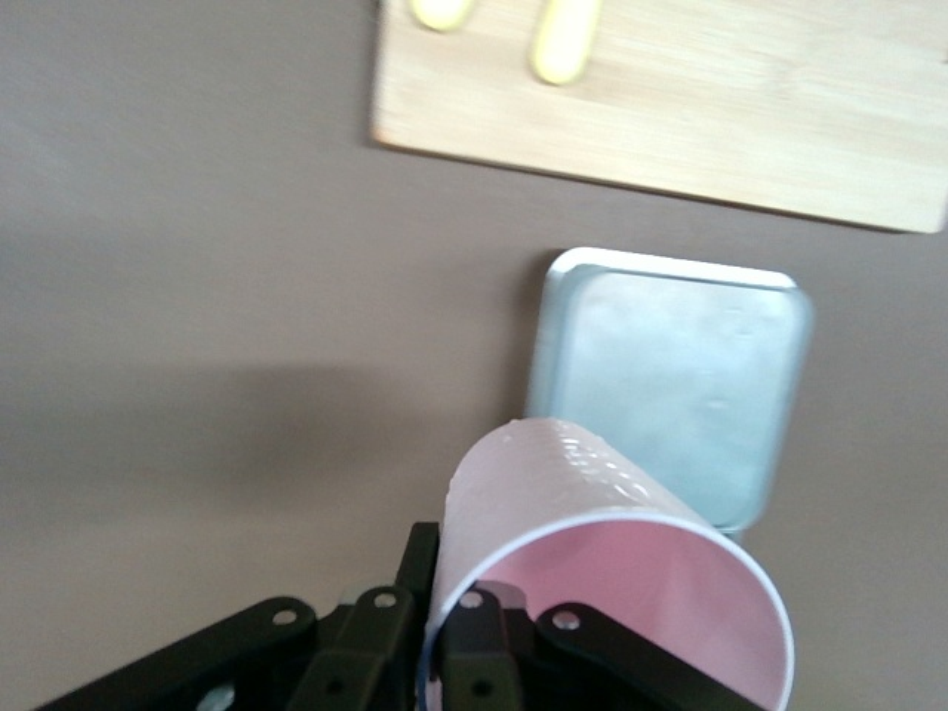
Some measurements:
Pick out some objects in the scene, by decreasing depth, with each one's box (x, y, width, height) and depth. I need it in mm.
- wooden cutting board: [373, 0, 575, 233], 303 mm
- silver metal tin: [527, 247, 285, 286], 295 mm

